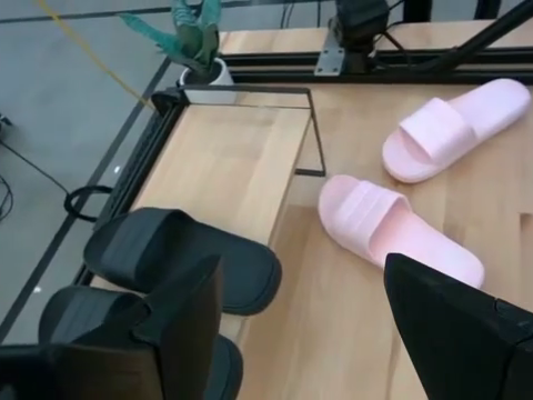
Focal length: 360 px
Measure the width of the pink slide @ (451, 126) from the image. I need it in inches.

3.7 inches

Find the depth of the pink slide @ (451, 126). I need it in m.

0.525 metres

